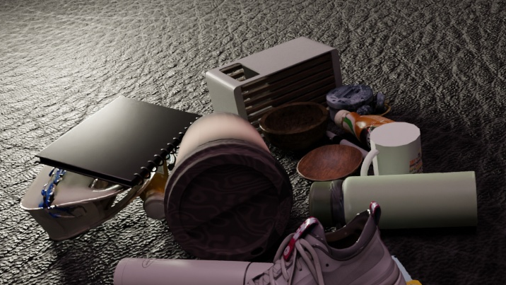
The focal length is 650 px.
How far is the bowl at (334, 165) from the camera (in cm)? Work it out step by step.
Edges: (296, 165), (364, 157)
Actual span parallel to the image plane ≈ 11.0 cm
Apparent span = √((364 - 296)² + (165 - 157)²) = 68 px
Distance from the camera = focal length · actual span / apparent span = 650 · 11.0 / 68 = 105.1 cm
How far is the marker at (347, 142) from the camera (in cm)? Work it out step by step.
Edges: (327, 131), (368, 152)
Actual span parallel to the image plane ≈ 7.9 cm
Apparent span = √((368 - 327)² + (152 - 131)²) = 46 px
Distance from the camera = focal length · actual span / apparent span = 650 · 7.9 / 46 = 111.6 cm
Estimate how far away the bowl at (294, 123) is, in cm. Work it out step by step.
Edges: (260, 125), (326, 125)
Actual span parallel to the image plane ≈ 11.8 cm
Apparent span = 326 - 260 = 66 px
Distance from the camera = focal length · actual span / apparent span = 650 · 11.8 / 66 = 116.2 cm
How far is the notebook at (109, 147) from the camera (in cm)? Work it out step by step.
Edges: (38, 156), (199, 115)
Actual span parallel to the image plane ≈ 26.7 cm
Apparent span = √((199 - 38)² + (156 - 115)²) = 166 px
Distance from the camera = focal length · actual span / apparent span = 650 · 26.7 / 166 = 104.5 cm
